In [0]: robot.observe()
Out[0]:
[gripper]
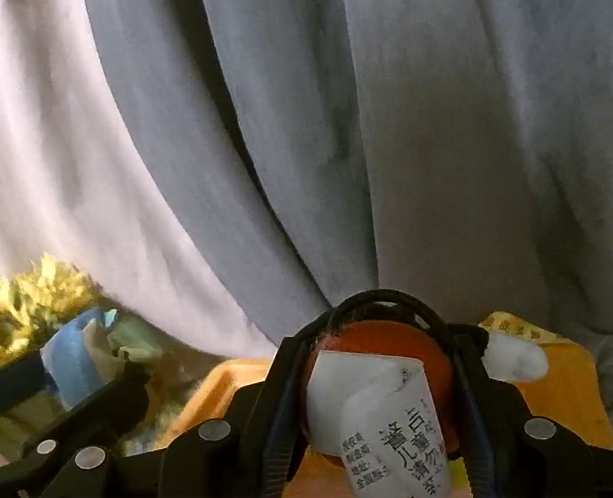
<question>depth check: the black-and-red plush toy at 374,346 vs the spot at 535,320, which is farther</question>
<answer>spot at 535,320</answer>
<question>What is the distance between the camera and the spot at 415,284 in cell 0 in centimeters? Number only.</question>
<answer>30.9</answer>
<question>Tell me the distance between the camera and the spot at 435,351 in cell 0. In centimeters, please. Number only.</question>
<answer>10.0</answer>
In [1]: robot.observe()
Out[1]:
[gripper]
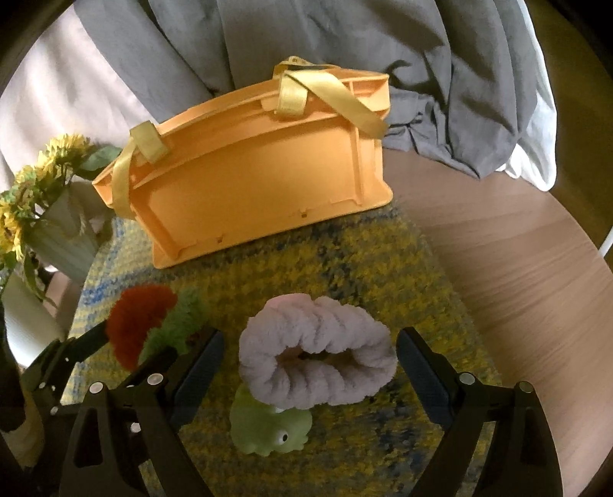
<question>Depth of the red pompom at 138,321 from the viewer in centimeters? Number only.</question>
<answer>13.7</answer>
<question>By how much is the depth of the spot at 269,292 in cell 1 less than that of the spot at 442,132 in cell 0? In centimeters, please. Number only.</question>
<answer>4.7</answer>
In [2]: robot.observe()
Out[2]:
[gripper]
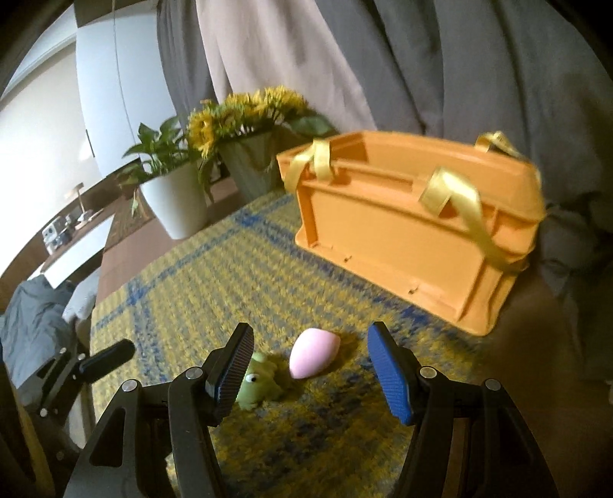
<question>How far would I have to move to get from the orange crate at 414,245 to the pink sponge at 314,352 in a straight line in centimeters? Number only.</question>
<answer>13.3</answer>
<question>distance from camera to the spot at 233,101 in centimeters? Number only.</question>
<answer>36.9</answer>
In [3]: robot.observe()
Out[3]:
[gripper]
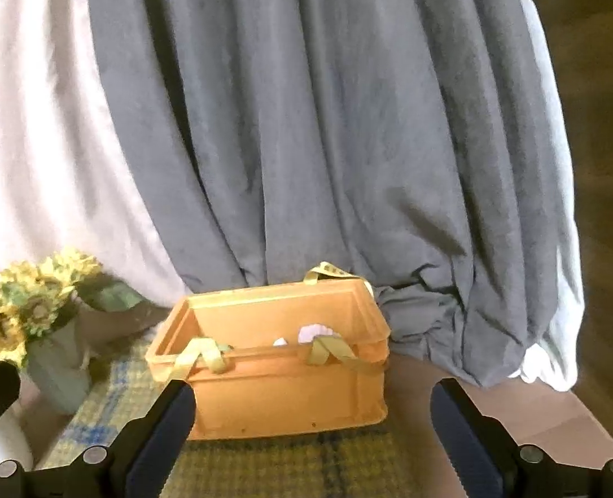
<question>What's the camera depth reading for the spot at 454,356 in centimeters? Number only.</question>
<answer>52.0</answer>
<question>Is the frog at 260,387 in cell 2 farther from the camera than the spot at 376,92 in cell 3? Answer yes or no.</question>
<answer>No.</answer>
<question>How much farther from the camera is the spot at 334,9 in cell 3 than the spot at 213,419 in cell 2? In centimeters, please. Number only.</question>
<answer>38.3</answer>
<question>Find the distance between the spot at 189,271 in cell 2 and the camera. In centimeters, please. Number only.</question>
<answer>35.6</answer>
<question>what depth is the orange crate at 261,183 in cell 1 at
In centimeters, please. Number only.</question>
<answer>20.5</answer>
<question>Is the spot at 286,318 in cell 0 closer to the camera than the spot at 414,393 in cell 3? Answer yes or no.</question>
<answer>Yes.</answer>
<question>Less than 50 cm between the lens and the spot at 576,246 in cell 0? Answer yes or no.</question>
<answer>Yes.</answer>
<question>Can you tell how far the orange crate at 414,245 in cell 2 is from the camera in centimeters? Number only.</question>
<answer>20.7</answer>
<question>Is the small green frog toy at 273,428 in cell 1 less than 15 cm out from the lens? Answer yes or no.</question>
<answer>Yes.</answer>
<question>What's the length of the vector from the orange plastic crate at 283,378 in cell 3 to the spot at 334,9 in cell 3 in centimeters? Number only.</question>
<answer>53.0</answer>
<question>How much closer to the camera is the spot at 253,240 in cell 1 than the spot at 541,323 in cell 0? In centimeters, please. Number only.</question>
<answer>6.7</answer>
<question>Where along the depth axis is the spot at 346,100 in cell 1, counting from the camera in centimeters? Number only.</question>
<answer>13.7</answer>
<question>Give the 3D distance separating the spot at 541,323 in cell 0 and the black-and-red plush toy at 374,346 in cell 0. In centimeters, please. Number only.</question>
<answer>27.9</answer>
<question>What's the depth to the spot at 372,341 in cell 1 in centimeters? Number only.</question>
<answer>10.4</answer>
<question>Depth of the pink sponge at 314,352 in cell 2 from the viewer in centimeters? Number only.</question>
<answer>18.7</answer>
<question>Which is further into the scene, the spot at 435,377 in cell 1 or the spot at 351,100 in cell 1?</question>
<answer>spot at 351,100 in cell 1</answer>
